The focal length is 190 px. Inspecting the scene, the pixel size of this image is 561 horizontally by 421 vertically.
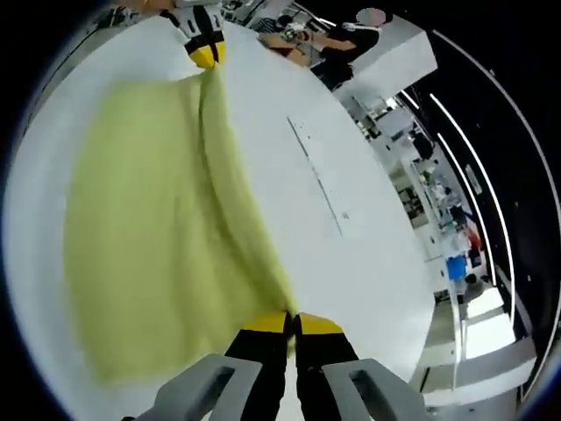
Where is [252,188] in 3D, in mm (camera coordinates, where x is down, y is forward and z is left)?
(-48, 227, 46)

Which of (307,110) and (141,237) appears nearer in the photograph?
(141,237)

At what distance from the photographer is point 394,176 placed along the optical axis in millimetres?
2253

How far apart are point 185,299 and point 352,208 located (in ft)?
1.141

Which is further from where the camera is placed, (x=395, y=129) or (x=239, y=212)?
(x=395, y=129)

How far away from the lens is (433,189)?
4141 millimetres

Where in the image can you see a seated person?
(337, 44)

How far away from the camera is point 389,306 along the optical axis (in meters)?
0.331

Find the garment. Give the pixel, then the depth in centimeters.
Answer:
(158, 237), 12.2 centimeters

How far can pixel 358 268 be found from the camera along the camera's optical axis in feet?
0.992

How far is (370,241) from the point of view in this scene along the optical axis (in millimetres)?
371

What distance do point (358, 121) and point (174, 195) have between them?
302.3 cm

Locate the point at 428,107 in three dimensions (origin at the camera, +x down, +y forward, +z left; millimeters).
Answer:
(-3524, 3473, -4079)

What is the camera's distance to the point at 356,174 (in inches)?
18.93

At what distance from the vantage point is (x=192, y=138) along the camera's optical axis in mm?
176

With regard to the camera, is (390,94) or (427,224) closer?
(427,224)

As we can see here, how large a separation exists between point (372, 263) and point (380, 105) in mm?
2470

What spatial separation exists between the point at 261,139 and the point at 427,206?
2444 millimetres

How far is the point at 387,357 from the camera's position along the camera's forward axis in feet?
0.872
